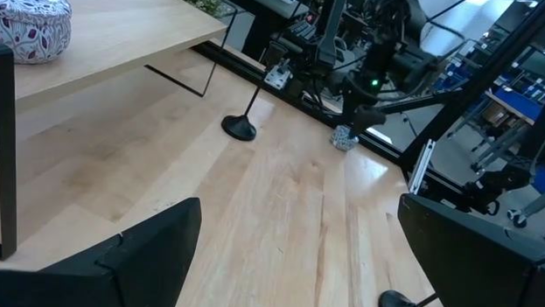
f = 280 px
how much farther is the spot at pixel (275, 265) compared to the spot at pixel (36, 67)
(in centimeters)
15.6 cm.

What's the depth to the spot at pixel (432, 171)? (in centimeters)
81.2 cm.

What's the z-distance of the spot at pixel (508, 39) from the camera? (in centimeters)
60.7 cm.

